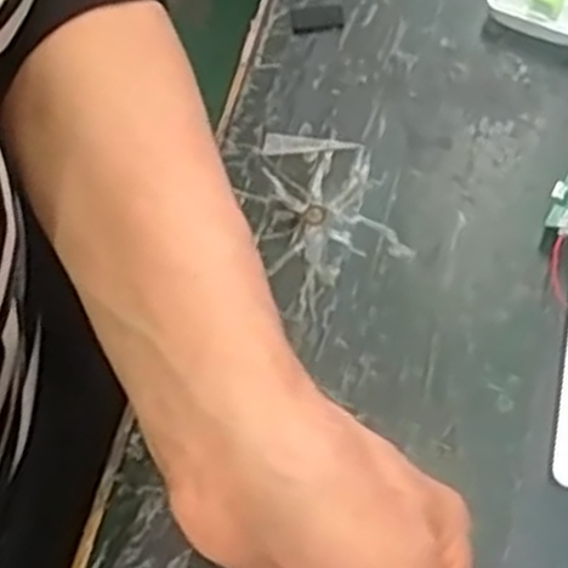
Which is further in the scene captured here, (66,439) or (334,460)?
(66,439)

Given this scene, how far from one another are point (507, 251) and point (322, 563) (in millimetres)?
163

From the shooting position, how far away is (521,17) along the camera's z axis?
38.8 centimetres

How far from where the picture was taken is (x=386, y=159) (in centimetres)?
38.6

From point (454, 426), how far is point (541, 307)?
5.7 cm

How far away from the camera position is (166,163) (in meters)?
0.311

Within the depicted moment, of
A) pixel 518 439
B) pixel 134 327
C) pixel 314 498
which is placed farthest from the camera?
pixel 518 439

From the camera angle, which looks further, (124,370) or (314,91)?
(314,91)

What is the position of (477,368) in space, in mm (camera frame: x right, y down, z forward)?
(72, 31, 354)

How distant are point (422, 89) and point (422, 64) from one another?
12 mm

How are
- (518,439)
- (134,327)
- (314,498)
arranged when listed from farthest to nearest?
(518,439) → (134,327) → (314,498)

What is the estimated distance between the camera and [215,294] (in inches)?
11.05

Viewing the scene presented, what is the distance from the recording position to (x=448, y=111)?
0.391 meters

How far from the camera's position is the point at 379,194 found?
1.255 feet

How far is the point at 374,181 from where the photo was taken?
385 mm

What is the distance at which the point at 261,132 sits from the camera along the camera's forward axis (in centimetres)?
39.4

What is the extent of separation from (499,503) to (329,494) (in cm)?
11.1

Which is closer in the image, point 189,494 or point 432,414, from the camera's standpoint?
point 189,494

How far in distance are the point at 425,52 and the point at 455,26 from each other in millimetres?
19

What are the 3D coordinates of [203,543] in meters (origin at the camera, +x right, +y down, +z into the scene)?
(-0.023, 0.074, 0.280)

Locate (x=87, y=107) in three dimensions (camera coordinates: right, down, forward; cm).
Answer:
(-6.3, -5.7, 31.8)

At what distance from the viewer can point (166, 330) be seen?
284 mm

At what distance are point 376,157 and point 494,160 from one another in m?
0.048
